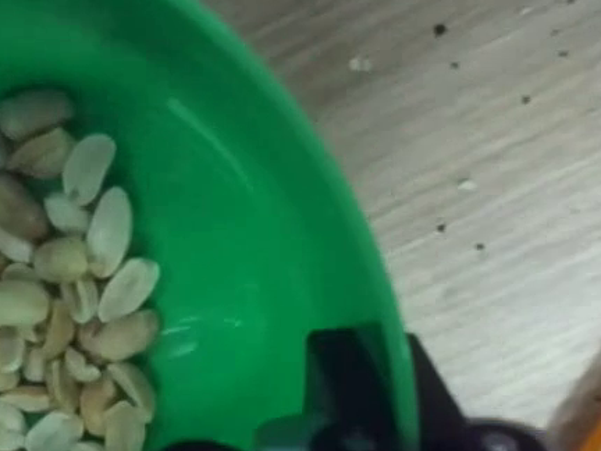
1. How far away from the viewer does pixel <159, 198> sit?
Approx. 21.2 cm
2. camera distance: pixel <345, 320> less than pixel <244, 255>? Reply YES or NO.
YES
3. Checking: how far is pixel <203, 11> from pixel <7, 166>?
Approx. 9.2 cm
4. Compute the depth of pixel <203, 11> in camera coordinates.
Approx. 13.4 cm
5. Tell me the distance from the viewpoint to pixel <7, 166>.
Approx. 21.1 cm
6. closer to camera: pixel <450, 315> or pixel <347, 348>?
Pixel <347, 348>
